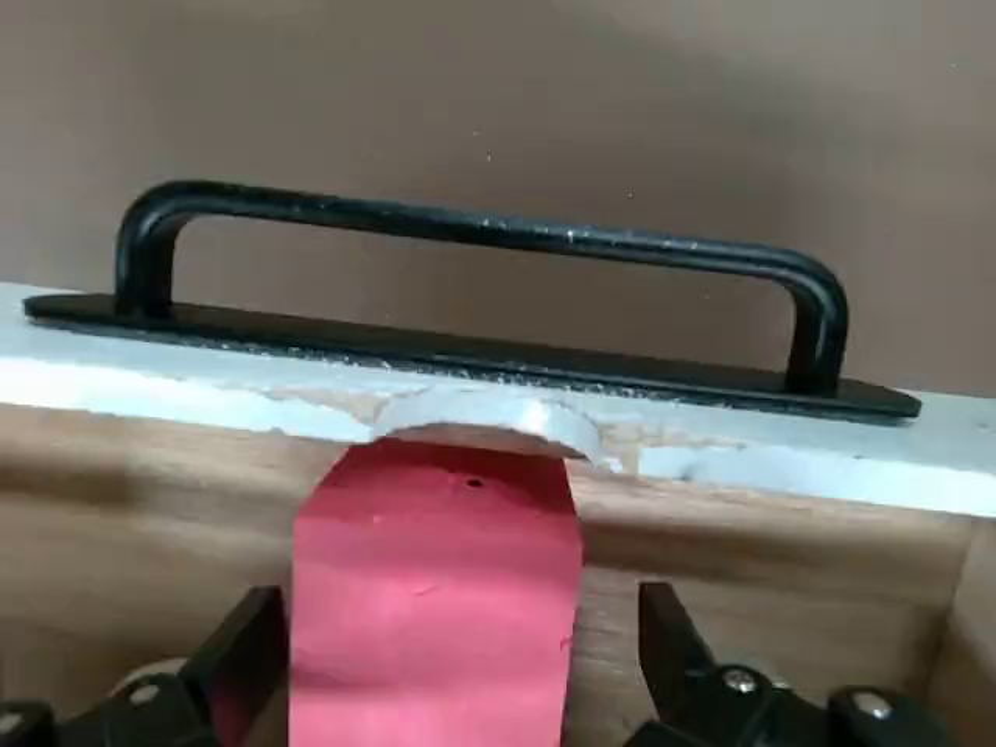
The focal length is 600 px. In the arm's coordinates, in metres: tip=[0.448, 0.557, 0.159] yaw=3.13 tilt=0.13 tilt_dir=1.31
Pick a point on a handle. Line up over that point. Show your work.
Handle: at (157, 217)
Spot straight below the gripper: (467, 587)
Gap right in the picture ≈ -0.067 m
Gap up in the picture ≈ 0.093 m
Picture right, in the arm's axes = (cos(yaw), sin(yaw)) = (cos(3.13), sin(3.13)) = (-1.000, 0.012)
Picture up, in the arm's axes = (-sin(yaw), cos(yaw)) = (-0.012, -1.000)
Move = gap right × picture right + gap up × picture up = -0.067 × (-1.000, 0.012) + 0.093 × (-0.012, -1.000) = (0.066, -0.094) m
New position = tip + move = (0.448, 0.557) + (0.066, -0.094) = (0.514, 0.463) m
Length of the move = √(0.066² + (-0.094)²) = 0.115 m
Already lined up (within 0.02 m)? 0.115 ≥ 0.02, so no
